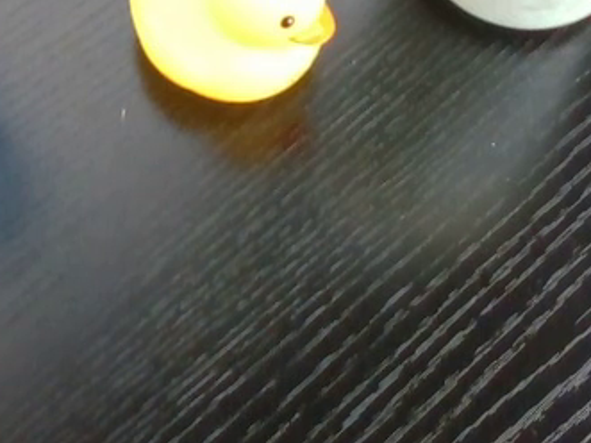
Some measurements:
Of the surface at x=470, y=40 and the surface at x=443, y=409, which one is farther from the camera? The surface at x=470, y=40.
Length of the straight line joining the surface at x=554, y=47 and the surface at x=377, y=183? 6.5 cm.
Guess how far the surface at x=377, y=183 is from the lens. 27.2 cm.
